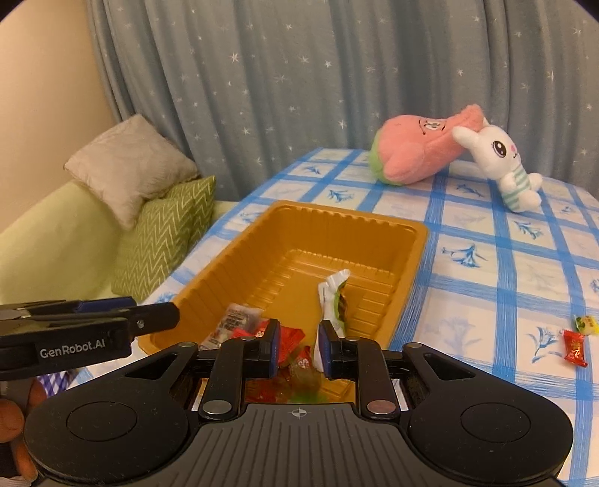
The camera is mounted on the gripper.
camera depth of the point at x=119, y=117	105.9 cm.
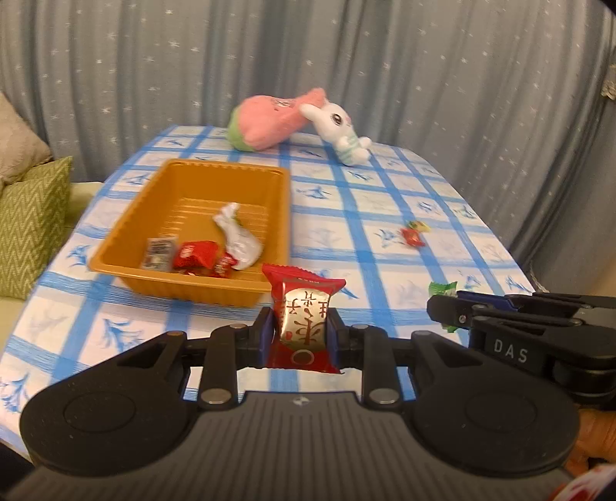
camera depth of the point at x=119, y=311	27.6 cm.
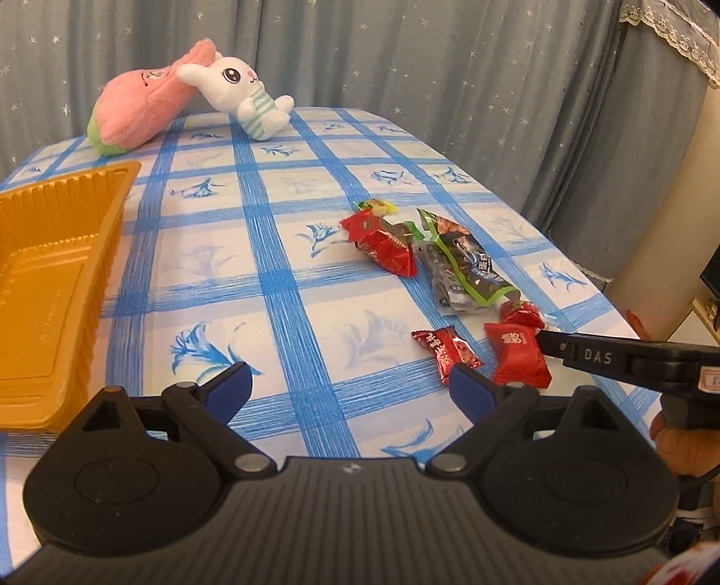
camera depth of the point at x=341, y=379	20.8 cm.
